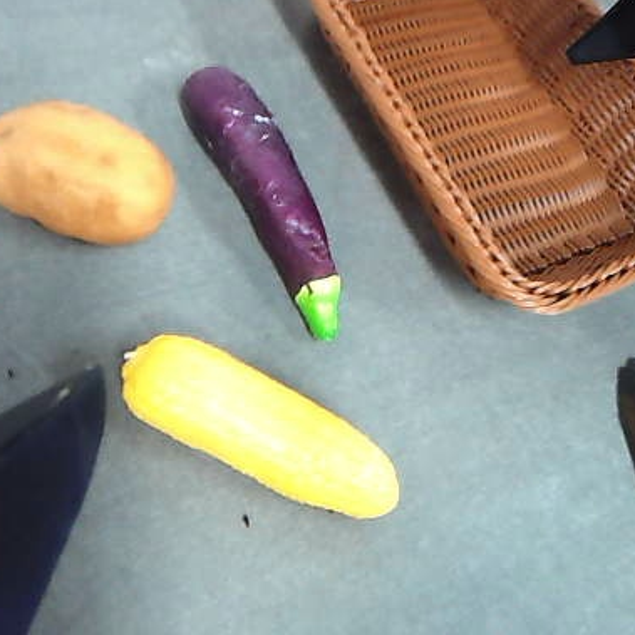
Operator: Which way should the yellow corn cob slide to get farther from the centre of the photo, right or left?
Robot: left
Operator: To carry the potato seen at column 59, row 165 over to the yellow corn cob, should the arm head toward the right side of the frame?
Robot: yes
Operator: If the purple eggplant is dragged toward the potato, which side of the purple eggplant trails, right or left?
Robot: right
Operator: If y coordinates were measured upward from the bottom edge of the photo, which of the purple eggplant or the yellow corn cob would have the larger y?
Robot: the purple eggplant
